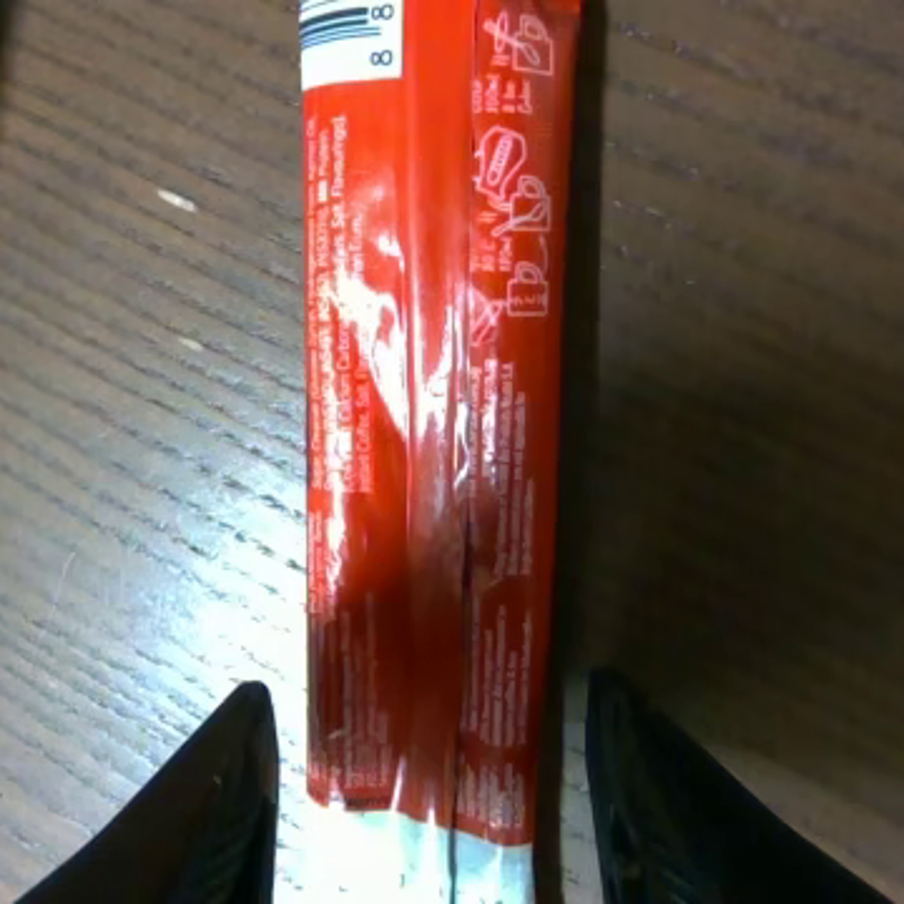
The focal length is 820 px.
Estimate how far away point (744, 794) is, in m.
0.07
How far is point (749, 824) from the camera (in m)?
0.06
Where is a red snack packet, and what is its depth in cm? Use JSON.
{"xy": [438, 84], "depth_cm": 7.8}
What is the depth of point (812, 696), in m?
0.09
